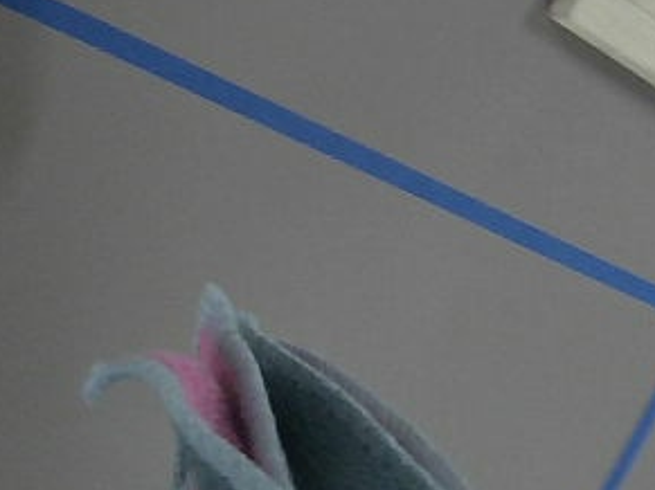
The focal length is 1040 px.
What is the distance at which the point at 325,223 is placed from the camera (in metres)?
0.437

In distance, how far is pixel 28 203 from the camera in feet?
1.282

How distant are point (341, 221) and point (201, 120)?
0.075 metres

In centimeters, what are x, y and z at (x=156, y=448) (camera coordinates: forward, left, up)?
(43.8, 7.2, -8.5)

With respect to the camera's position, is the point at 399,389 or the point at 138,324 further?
the point at 399,389

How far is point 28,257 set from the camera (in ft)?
1.301

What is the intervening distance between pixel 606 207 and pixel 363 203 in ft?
0.400

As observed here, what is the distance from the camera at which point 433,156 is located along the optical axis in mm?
446

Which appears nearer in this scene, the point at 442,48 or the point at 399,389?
the point at 442,48

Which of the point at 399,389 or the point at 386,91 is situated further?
the point at 399,389

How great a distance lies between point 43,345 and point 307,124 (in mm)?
136

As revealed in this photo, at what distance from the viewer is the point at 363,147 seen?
0.433 m

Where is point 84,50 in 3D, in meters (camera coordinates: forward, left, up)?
(0.383, 0.090, 0.072)

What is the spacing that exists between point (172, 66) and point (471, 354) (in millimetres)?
192

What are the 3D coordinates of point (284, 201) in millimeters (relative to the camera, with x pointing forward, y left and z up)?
(427, 18, 18)

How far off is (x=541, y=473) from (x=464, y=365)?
7.8 cm

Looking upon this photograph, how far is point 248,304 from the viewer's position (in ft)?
1.426

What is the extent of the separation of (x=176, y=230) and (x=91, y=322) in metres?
0.050

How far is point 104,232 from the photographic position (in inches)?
15.92

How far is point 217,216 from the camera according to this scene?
419mm

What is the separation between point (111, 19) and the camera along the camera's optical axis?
38.3 cm
